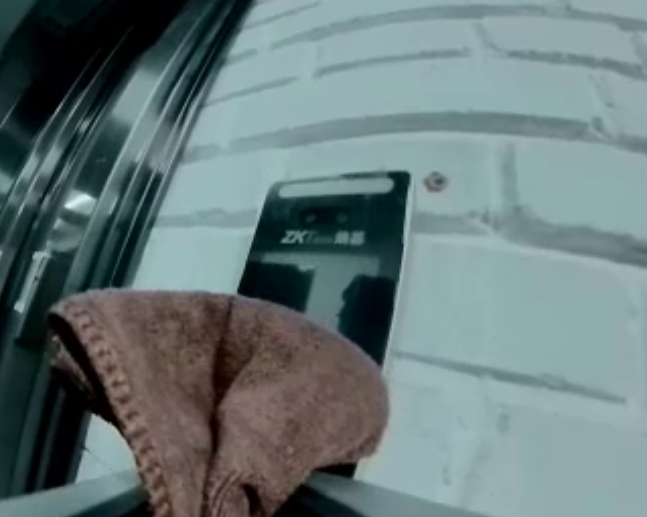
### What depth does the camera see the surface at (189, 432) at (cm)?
I'd say 6.0 cm.

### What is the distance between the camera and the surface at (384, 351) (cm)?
Looks like 11.0 cm.

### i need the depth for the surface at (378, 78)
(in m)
Looks like 0.211 m.

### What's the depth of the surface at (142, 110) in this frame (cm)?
It's roughly 22.7 cm from the lens.

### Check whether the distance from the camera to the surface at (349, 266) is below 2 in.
No.

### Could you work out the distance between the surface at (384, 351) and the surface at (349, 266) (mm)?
Around 37 mm, point to point.

